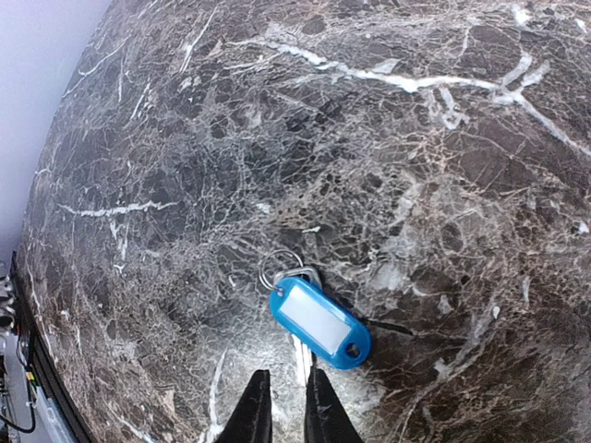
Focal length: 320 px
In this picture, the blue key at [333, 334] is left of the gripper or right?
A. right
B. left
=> A.
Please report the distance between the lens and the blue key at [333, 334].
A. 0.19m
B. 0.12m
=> B.
